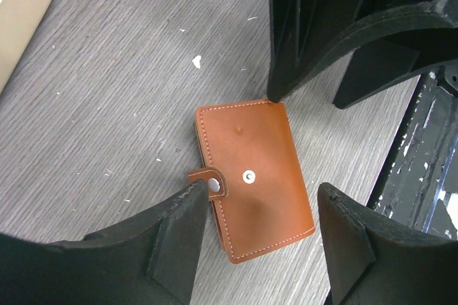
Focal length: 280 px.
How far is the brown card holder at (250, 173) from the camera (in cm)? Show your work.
True size: about 10.3 cm
Opposite edges: (226, 104), (265, 252)
Size in pixels = sqrt((265 - 226)^2 + (252 - 104)^2) = 153 px
Distance = focal length * true size / size in pixels = 280 * 10.3 / 153 = 18.8 cm
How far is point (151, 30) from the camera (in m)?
0.21
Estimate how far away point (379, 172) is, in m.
0.26
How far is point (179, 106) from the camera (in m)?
0.21
